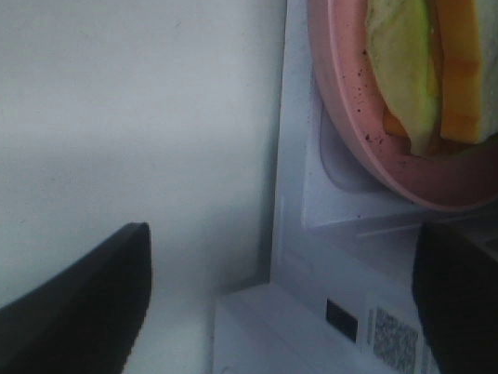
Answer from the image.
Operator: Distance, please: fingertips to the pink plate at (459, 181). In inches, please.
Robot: 7.1 inches.
